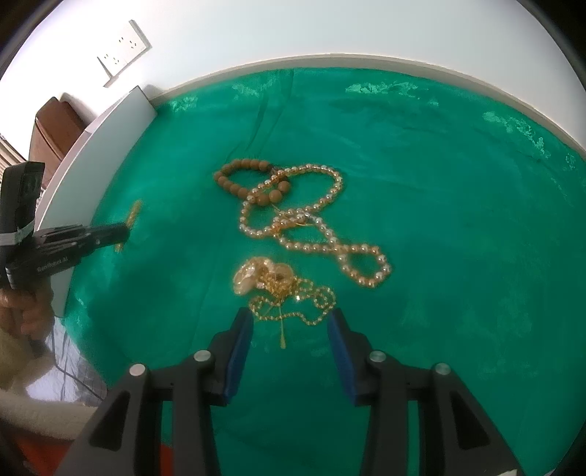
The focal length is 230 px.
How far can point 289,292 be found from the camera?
0.517ft

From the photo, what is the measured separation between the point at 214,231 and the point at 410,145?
0.21m

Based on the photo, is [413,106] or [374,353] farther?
[413,106]

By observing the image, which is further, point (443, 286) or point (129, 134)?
point (129, 134)

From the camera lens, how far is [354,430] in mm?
112

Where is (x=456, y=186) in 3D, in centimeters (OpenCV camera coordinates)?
(15.3, -6.0, 15.7)

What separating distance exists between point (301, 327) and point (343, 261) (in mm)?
54

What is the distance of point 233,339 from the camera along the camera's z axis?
88mm

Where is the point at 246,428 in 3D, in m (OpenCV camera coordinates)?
(-0.032, 0.131, 0.128)

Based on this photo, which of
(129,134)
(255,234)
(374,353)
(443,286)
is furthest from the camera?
(129,134)

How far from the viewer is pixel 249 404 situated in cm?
13.5

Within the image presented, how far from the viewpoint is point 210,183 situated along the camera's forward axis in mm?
228

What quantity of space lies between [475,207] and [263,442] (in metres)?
0.26

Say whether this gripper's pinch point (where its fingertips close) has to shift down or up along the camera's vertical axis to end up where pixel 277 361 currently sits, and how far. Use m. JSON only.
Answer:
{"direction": "down", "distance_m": 0.039}

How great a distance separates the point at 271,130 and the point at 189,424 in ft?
0.90

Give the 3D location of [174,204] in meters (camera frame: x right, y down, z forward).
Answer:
(-0.133, -0.056, 0.232)

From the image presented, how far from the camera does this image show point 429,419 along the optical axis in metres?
0.05

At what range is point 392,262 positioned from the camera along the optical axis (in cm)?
15.0

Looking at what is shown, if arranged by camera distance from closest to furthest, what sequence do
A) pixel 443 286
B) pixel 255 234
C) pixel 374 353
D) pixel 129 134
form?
pixel 374 353, pixel 443 286, pixel 255 234, pixel 129 134

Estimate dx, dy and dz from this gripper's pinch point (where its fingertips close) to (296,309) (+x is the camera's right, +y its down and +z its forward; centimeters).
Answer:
(0.4, 0.4, 2.6)

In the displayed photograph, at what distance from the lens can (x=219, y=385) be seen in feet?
0.22

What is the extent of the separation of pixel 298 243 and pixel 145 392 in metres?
0.14

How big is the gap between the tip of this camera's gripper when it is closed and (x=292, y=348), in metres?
0.03

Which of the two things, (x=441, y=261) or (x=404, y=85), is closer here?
(x=441, y=261)

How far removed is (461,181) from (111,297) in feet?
1.31

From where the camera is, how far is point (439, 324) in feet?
0.41

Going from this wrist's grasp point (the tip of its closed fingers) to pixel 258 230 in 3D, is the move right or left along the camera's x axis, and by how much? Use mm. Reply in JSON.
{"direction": "left", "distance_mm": 26}
